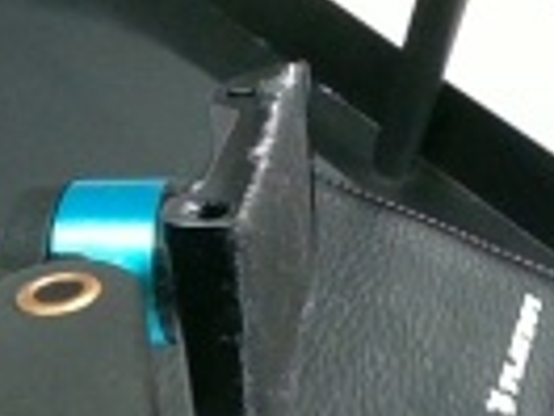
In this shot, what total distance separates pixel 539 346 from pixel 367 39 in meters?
0.096

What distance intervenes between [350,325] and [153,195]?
0.379 ft

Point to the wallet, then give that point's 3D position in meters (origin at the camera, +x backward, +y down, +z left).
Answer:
(409, 397), at (-0.192, 0.040, -0.028)

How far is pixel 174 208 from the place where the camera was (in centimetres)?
8.8

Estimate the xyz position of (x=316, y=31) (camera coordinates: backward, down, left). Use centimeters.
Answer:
(-25.7, -5.0, -1.2)

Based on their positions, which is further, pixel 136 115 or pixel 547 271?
pixel 136 115

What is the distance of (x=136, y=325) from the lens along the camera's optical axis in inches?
2.89

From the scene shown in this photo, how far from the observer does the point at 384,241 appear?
0.712 feet

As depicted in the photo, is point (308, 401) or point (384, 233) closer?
point (308, 401)

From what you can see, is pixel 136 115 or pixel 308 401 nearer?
pixel 308 401

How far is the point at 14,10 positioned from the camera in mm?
267

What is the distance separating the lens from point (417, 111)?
22.5cm

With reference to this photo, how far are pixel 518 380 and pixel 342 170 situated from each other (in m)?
0.079

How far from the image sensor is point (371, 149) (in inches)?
9.95

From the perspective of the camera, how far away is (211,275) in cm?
8.6

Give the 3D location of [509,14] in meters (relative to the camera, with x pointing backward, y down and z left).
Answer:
(-0.306, -0.067, -0.081)

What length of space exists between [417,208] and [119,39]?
9.8 cm

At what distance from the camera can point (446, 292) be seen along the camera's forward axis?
20.8 centimetres
